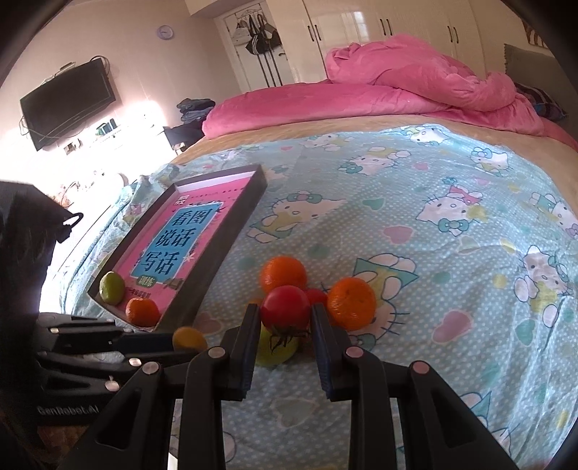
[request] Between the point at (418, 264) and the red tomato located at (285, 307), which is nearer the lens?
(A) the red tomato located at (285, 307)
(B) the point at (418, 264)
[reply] (A) the red tomato located at (285, 307)
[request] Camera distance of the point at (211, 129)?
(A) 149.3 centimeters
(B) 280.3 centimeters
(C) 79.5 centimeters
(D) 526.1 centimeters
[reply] (C) 79.5 centimeters
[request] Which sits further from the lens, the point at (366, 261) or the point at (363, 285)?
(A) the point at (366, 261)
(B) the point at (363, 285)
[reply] (A) the point at (366, 261)
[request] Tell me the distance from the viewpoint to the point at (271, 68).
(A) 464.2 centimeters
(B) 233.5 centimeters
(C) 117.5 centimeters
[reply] (B) 233.5 centimeters
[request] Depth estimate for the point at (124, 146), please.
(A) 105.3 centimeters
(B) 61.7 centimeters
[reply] (A) 105.3 centimeters
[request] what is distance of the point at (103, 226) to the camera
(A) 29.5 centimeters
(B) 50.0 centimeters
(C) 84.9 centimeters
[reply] (B) 50.0 centimeters
